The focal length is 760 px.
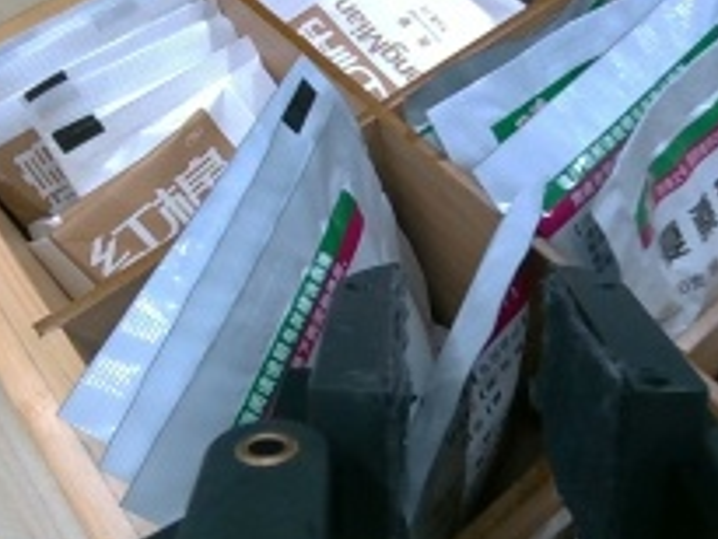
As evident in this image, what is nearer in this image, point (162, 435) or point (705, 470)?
point (705, 470)

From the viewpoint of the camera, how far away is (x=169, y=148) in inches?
6.66

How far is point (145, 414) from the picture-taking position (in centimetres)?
10.3

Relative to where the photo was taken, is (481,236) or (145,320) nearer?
(145,320)

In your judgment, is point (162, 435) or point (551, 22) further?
point (551, 22)

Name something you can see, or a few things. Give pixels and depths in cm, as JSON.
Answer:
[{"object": "silver sachet", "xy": [464, 365], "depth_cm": 9.1}]

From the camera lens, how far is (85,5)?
169 mm

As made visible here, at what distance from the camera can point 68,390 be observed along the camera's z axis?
0.395ft

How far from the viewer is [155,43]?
0.576 ft

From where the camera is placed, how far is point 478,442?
120 millimetres

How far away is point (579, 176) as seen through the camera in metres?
0.12

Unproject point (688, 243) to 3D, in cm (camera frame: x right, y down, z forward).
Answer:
(5.8, -0.5, 13.1)

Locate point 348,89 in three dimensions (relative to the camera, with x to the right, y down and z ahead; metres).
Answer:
(-0.002, -0.035, 0.147)

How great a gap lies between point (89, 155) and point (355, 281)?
3.43 inches

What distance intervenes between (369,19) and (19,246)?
3.87 inches

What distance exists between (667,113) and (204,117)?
0.317 feet

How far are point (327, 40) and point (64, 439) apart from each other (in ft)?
0.38

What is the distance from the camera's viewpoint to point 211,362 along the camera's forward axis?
0.354 ft
